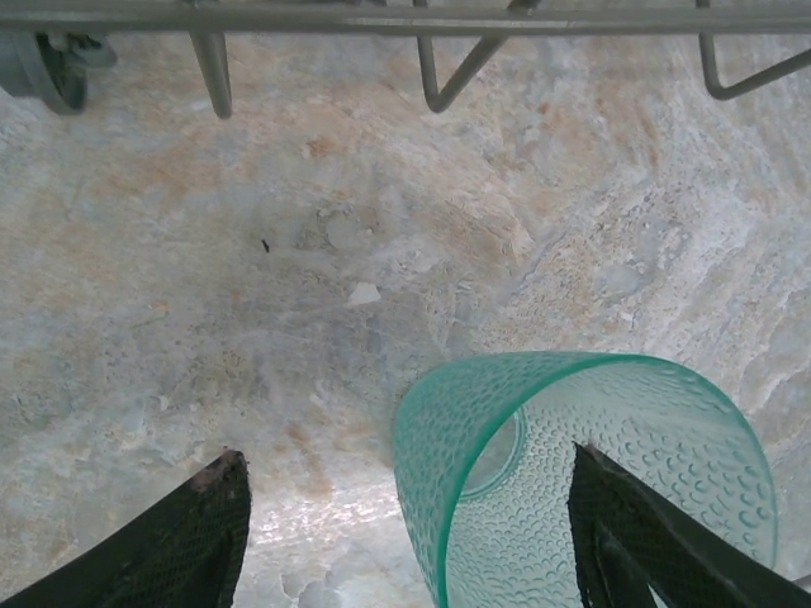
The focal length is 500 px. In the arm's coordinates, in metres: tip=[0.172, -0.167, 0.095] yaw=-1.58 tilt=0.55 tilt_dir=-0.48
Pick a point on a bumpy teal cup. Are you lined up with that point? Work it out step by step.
Bumpy teal cup: at (488, 427)
Where the gripper would land: (345, 398)
Gap right in the picture ≈ 0.014 m
Gap up in the picture ≈ 0.010 m (measured parallel to the ground, though from here the point appears below the landing spot)
Picture right, in the arm's axes = (cos(yaw), sin(yaw)) = (cos(-1.58), sin(-1.58)) = (-0.009, -1.000)
Picture up, in the arm's axes = (-sin(yaw), cos(yaw)) = (1.000, -0.009)
Move = gap right × picture right + gap up × picture up = 0.014 × (-0.009, -1.000) + 0.010 × (1.000, -0.009) = (0.010, -0.014) m
Goal = tip + move = (0.172, -0.167) + (0.010, -0.014) = (0.182, -0.181) m
Length of the move = √(0.010² + (-0.014)²) = 0.017 m
Lined up (within 0.02 m)? 0.017 < 0.02, so yes
